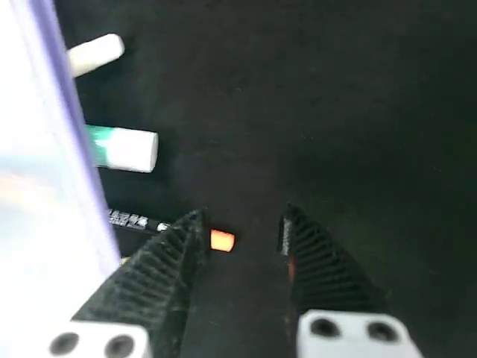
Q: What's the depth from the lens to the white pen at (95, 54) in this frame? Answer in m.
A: 0.172m
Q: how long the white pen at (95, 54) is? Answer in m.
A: 0.029m
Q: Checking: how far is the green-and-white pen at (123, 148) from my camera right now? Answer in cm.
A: 17.6cm
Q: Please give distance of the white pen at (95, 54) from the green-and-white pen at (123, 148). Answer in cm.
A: 4.9cm
